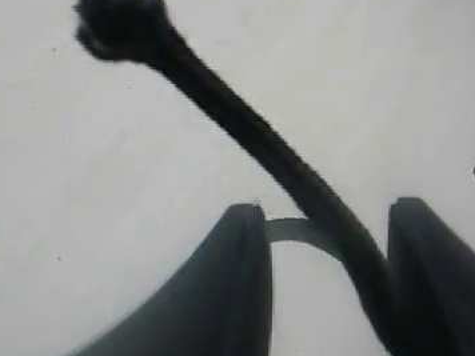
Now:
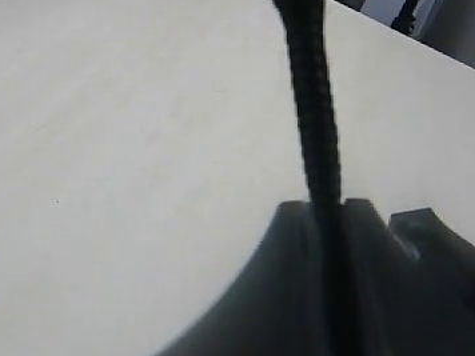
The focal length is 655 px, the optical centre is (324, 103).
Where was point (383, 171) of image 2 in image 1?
[444, 107]
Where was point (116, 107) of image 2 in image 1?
[187, 9]
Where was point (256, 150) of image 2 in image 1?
[321, 69]
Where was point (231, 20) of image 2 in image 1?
out of view
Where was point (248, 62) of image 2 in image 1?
out of view
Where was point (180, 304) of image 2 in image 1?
[246, 201]
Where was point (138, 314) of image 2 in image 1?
[205, 203]
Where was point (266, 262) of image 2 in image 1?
on the gripper
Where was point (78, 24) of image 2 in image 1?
out of view
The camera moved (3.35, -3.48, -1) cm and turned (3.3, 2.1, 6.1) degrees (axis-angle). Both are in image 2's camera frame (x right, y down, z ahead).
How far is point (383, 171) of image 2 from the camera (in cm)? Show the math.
Match in image 1: (444, 107)
Lens distortion: small
With the camera's turn undone = (444, 107) rotated by (-3.3, -2.1, -6.1) degrees = (421, 133)
Parallax in x = 421 - 383 = 38 px
Pixels from centre = 421 - 324 = 97 px
Depth = (focal length * move right - pixels from centre * move ahead) / parallax = (655 * 3.35 - 97 * (-1)) / 38 = (2194.25 - (-97)) / 38 = 2291.25 / 38 = 60.3 cm
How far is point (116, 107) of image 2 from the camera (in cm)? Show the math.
Match in image 1: (187, 9)
Lens distortion: small
With the camera's turn undone = (187, 9) rotated by (-3.3, -2.1, -6.1) degrees = (155, 63)
Parallax in y = 63 - 107 = -44 px
Pixels from centre = 63 - 103 = -40 px
Depth = (focal length * move down - pixels from centre * move ahead) / parallax = (655 * (-3.48) - (-40) * (-1)) / (-44) = (-2279.4 - 40) / (-44) = -2319.4 / (-44) = 52.7 cm
